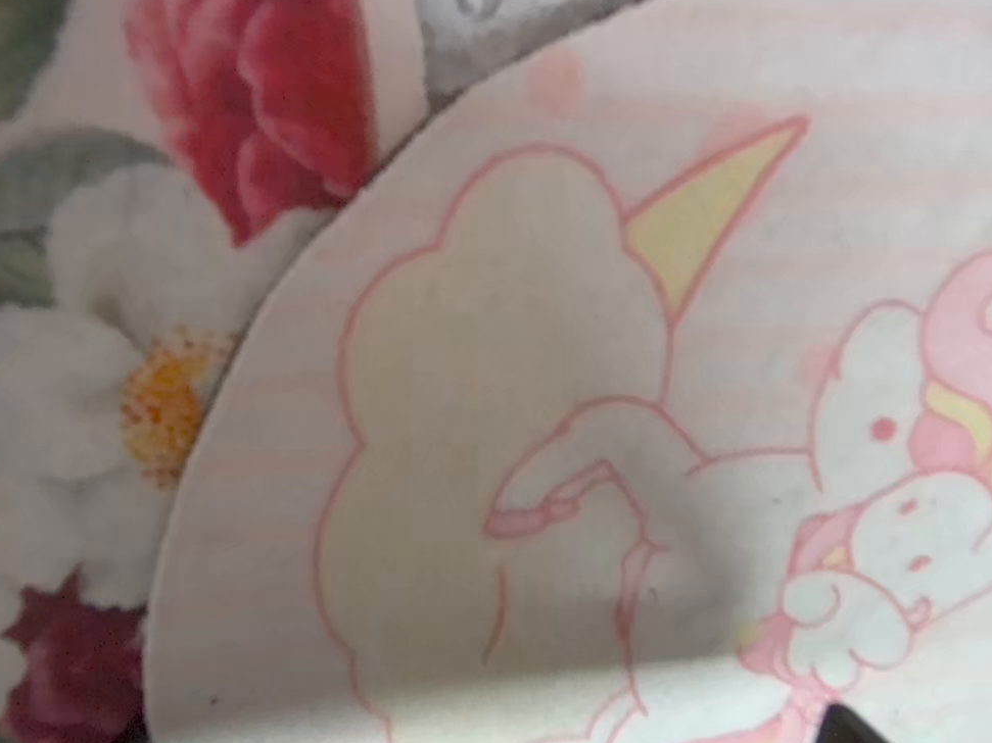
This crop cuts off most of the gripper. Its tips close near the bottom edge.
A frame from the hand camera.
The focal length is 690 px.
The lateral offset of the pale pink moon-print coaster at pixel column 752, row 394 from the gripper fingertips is 0.034 metres to the right.
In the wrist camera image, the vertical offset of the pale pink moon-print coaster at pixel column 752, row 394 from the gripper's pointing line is 0.041 metres up.
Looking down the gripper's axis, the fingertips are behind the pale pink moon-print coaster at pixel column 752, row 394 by 0.016 metres.
